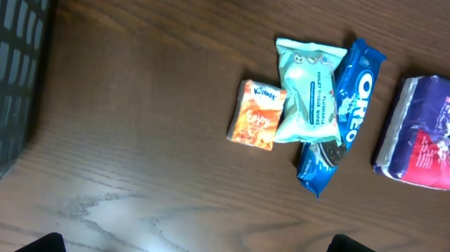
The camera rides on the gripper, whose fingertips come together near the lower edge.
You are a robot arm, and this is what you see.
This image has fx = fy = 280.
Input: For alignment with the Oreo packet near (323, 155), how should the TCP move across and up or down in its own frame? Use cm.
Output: Right 15.6 cm, down 7.7 cm.
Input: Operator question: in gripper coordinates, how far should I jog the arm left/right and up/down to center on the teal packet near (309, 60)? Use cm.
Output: Right 13.0 cm, up 3.0 cm.
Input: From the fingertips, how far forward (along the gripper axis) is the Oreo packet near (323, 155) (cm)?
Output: Around 22.8 cm.
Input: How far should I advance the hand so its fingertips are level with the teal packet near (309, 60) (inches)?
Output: Around 10.0 in.
